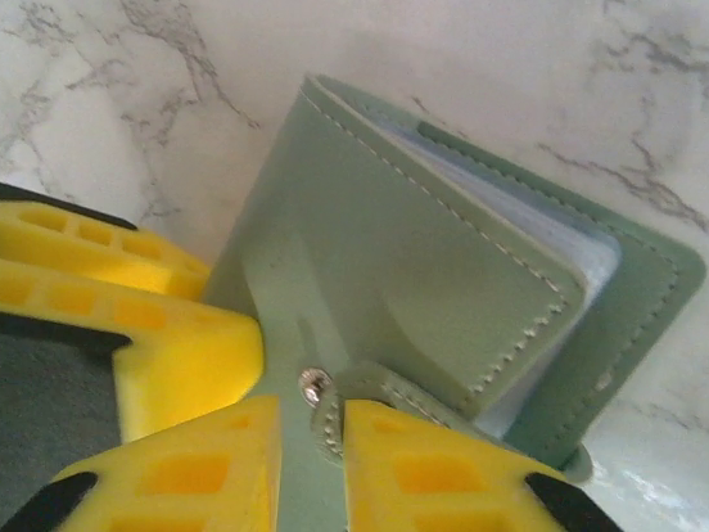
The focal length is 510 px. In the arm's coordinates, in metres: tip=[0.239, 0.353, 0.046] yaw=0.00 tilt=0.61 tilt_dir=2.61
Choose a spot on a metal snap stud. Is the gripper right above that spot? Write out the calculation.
Metal snap stud: at (310, 387)
Going straight down, the gripper lands at: (336, 402)
Error right in the picture ≈ -0.008 m
Error up in the picture ≈ 0.000 m
Picture right, in the arm's axes = (cos(yaw), sin(yaw)) = (cos(0.00), sin(0.00)) = (1.000, 0.000)
Picture up, in the arm's axes = (-sin(yaw), cos(yaw)) = (0.000, 1.000)
Move = error right × picture right + error up × picture up = -0.008 × (1.000, 0.000) + 0.000 × (0.000, 1.000) = (-0.008, 0.000) m
New position = tip + move = (0.239, 0.353) + (-0.008, 0.000) = (0.231, 0.353) m
Length of the move = √((-0.008)² + 0.000²) = 0.008 m
Lined up (within 0.02 m)? 0.008 < 0.02, so yes
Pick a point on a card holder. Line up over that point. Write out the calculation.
Card holder: at (412, 289)
Going straight down, the gripper lands at: (336, 402)
Error right in the picture ≈ 0.015 m
Error up in the picture ≈ 0.025 m
Picture right, in the arm's axes = (cos(yaw), sin(yaw)) = (cos(0.00), sin(0.00)) = (1.000, 0.000)
Picture up, in the arm's axes = (-sin(yaw), cos(yaw)) = (0.000, 1.000)
Move = error right × picture right + error up × picture up = 0.015 × (1.000, 0.000) + 0.025 × (0.000, 1.000) = (0.015, 0.025) m
New position = tip + move = (0.239, 0.353) + (0.015, 0.025) = (0.254, 0.378) m
Length of the move = √(0.015² + 0.025²) = 0.029 m
Lined up before the move (within 0.02 m)? 0.029 ≥ 0.02, so no
